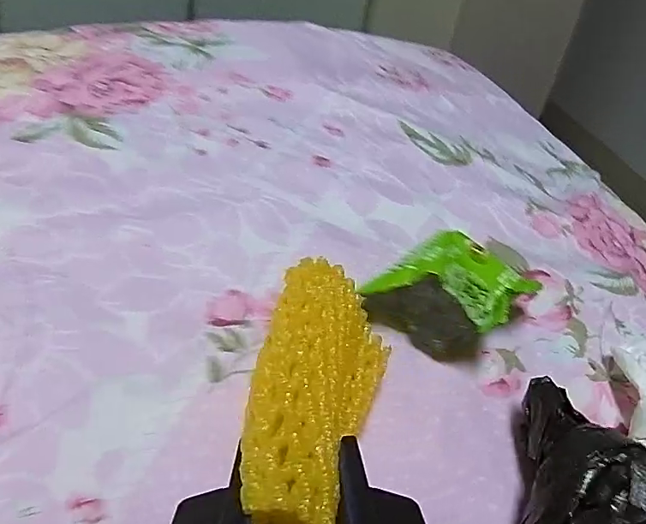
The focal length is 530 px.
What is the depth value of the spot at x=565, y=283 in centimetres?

21.2

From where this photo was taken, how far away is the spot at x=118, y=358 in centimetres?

14.9

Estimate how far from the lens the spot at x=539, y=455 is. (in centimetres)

14.0

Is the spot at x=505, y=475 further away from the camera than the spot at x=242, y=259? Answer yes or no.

no

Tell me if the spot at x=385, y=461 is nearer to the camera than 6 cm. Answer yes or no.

no

